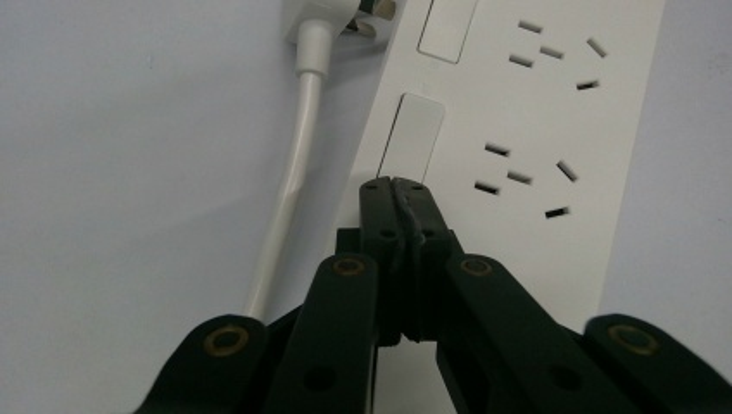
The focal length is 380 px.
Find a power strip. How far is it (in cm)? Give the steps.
Location: (504, 116)
Endpoints: (371, 109), (627, 166)
Size in pixels = √((627 - 371)² + (166 - 109)²) = 262 px
Actual size ≈ 8.3 cm
Distance = focal length · actual size / size in pixels = 380 · 8.3 / 262 = 12.0 cm
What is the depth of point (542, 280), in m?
0.113
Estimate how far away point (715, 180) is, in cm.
14.4
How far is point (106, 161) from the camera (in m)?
0.133
